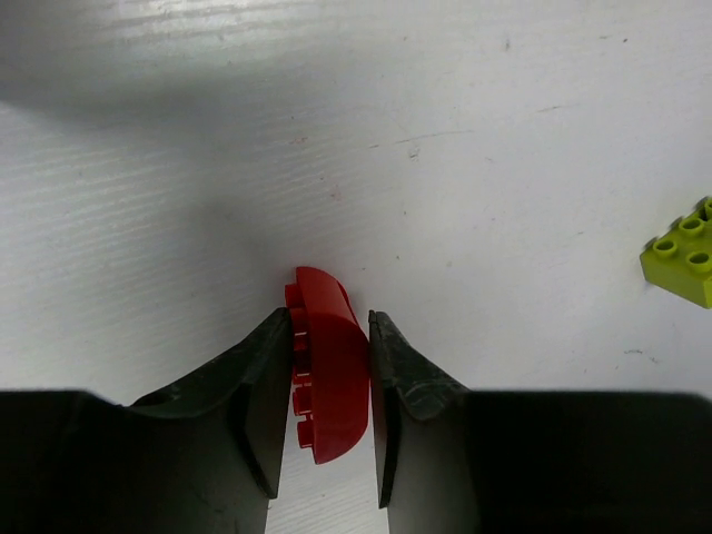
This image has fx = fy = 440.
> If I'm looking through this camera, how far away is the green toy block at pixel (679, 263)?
0.20 meters.
